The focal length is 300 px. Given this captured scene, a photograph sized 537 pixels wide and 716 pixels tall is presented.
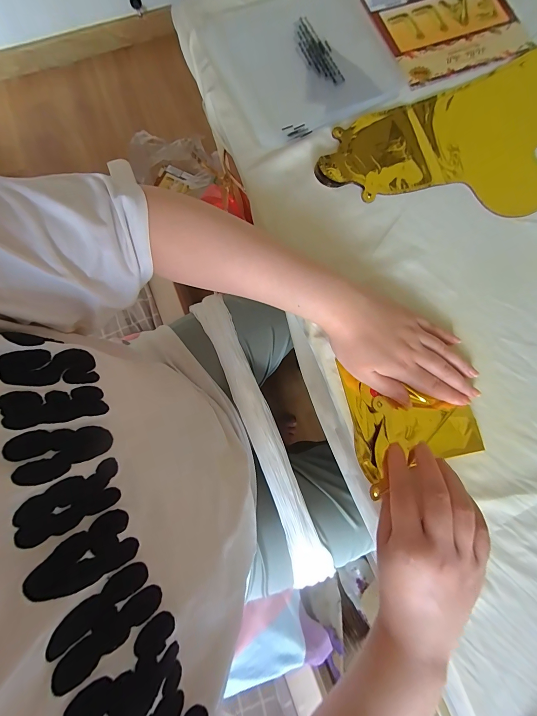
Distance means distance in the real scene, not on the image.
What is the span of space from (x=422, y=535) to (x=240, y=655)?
481mm

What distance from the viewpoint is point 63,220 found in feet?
0.778

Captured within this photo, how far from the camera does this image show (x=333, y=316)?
0.942ft

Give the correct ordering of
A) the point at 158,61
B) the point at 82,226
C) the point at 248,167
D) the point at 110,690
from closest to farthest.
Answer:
the point at 110,690 < the point at 82,226 < the point at 248,167 < the point at 158,61

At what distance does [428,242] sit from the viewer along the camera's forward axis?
13.30 inches

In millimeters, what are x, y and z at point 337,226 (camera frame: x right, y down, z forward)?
(82, -156, 342)

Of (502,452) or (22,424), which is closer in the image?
(22,424)

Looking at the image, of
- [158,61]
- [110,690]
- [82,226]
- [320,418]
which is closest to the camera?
[110,690]

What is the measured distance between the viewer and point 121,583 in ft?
0.686

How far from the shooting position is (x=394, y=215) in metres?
0.343

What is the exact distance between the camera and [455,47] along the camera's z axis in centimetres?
36.0

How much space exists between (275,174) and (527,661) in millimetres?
551

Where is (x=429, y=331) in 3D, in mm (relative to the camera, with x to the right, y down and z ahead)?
(169, -29, 308)

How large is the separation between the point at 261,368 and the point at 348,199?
0.319m

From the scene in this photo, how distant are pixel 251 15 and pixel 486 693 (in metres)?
0.792

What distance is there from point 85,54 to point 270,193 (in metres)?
1.641

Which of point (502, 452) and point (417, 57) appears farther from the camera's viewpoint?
point (417, 57)

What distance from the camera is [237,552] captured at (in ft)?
1.099

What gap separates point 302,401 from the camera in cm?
103.7

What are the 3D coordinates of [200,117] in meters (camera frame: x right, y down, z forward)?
(-0.307, -1.097, 1.319)

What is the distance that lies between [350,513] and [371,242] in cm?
41.0

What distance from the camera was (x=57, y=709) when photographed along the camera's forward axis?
0.525ft

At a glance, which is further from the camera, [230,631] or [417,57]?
[417,57]
